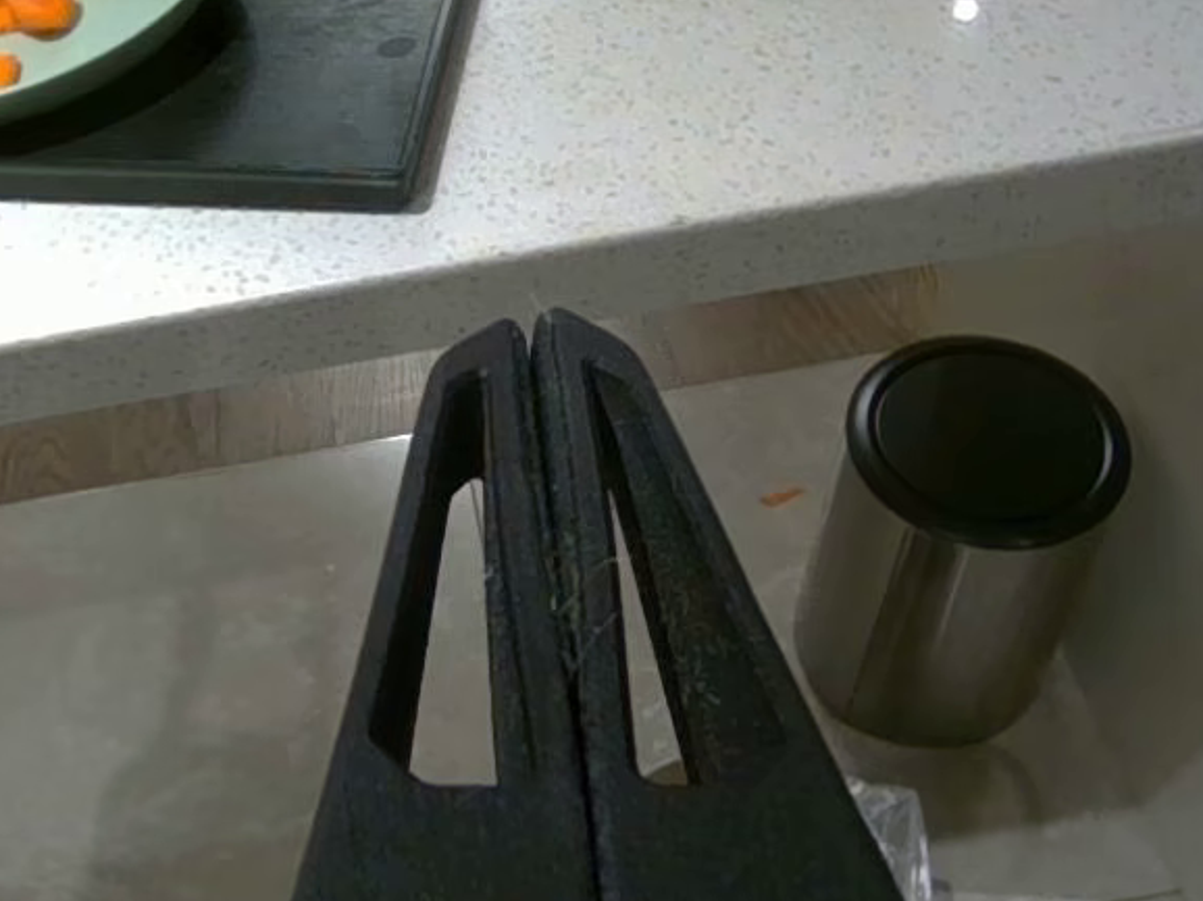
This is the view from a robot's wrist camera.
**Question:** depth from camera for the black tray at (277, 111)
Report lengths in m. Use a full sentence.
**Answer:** The black tray at (277, 111) appears at a camera distance of 0.474 m.

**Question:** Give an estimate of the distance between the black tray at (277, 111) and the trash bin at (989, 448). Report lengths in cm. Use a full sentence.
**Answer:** A string stretched from the black tray at (277, 111) to the trash bin at (989, 448) would measure 74.5 cm.

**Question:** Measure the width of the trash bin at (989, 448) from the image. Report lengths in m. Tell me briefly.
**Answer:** The trash bin at (989, 448) is approximately 0.195 m in width.

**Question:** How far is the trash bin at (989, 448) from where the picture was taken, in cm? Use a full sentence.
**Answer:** The distance from the camera to the trash bin at (989, 448) is 102.5 cm.

